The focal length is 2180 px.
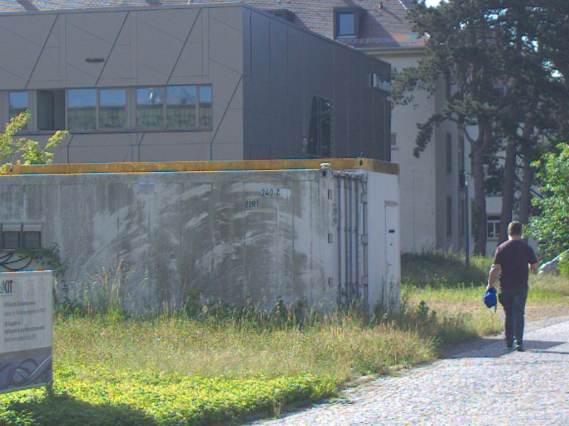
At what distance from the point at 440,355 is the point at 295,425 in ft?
31.6

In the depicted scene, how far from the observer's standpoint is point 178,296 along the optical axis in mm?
32260

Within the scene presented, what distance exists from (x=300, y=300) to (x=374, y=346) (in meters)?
5.63

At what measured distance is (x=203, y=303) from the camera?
32.2 metres

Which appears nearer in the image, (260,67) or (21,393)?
(21,393)

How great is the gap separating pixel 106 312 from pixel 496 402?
10.3 meters

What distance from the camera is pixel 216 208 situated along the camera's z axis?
3213 cm

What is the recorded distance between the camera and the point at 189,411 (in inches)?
696

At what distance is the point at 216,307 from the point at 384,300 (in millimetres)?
2467

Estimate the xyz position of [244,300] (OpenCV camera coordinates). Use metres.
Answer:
(-0.57, 1.24, 31.27)

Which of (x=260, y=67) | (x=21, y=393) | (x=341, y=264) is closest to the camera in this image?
(x=21, y=393)

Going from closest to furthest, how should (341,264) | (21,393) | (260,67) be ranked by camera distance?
(21,393) < (341,264) < (260,67)

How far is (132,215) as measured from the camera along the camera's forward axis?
3248 centimetres

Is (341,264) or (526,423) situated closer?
(526,423)

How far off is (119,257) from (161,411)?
15281 millimetres

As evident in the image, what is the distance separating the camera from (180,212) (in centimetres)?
3228

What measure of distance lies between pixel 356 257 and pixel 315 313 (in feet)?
4.40

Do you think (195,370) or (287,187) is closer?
(195,370)

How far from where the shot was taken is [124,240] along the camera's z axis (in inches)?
1279

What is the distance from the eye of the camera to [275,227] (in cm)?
3191

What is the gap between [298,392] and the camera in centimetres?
2100

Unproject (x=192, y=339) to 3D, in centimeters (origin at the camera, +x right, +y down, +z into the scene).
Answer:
(-118, 161, 2787)

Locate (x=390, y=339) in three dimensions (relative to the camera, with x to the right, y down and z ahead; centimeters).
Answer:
(128, 153, 2641)
